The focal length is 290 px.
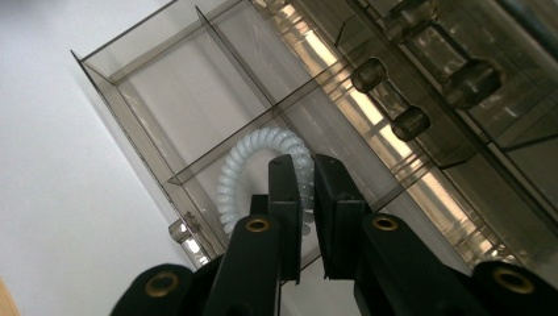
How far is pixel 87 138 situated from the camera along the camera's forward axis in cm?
15.9

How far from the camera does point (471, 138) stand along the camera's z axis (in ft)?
0.316

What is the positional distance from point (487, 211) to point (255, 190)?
0.104 metres

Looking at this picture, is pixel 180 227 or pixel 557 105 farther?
pixel 180 227

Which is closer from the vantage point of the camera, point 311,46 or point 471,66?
point 471,66

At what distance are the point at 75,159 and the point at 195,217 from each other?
0.075 metres

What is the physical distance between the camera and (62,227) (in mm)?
151

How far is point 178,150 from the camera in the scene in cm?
15.9

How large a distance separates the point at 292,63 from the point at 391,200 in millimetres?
97

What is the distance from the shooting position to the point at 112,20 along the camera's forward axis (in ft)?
0.565

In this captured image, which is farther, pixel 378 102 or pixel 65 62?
pixel 65 62

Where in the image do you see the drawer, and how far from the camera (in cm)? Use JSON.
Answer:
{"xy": [163, 99], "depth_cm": 16.4}

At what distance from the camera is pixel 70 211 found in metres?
0.152

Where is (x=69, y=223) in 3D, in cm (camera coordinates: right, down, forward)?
(-11.1, 3.4, 15.1)

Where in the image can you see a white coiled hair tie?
(254, 169)

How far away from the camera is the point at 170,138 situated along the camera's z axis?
0.160m

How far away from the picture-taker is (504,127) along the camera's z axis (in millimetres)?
84

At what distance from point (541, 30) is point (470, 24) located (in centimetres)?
1.5

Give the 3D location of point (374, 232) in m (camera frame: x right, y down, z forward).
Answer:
(0.023, 0.017, 0.067)
